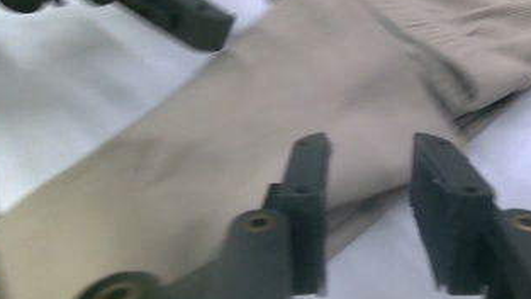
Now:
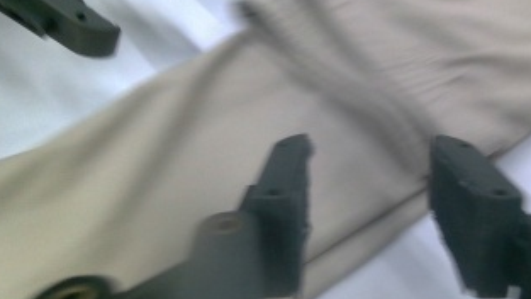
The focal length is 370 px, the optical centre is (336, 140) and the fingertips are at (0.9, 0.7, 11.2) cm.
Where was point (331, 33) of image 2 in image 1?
[351, 5]
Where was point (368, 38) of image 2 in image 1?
[386, 5]
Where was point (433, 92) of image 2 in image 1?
[453, 42]
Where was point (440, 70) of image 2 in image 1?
[457, 25]
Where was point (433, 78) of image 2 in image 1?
[452, 32]
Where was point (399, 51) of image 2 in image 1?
[416, 14]
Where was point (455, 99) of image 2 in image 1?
[474, 46]
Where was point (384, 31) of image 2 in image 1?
out of view
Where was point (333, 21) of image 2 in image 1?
out of view
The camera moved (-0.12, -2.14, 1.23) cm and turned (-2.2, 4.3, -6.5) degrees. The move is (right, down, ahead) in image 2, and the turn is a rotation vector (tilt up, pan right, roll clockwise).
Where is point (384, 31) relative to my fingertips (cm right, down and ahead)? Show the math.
In image 1: out of view, so can't triangulate
Depth by eye ≈ 17.0 cm
Right of the camera = (x - centre x) * depth / focal length = (384 - 336) * 17.0 / 370 = 2.2 cm
Down from the camera = (y - centre y) * depth / focal length = (31 - 140) * 17.0 / 370 = -5.0 cm
From the fingertips = (right, down, depth) - fingertips = (2.2, -5.0, 17.0) - (0.9, 0.7, 11.2) = (1.3, -5.7, 5.8) cm
Between the fingers? no
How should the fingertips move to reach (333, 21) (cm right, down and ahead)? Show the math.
In image 1: out of view, so can't triangulate
Depth by eye ≈ 17.2 cm
Right of the camera = (x - centre x) * depth / focal length = (333 - 336) * 17.2 / 370 = -0.1 cm
Down from the camera = (y - centre y) * depth / focal length = (21 - 140) * 17.2 / 370 = -5.5 cm
From the fingertips = (right, down, depth) - fingertips = (-0.1, -5.5, 17.2) - (0.9, 0.7, 11.2) = (-1.0, -6.2, 6.0) cm
Between the fingers? no
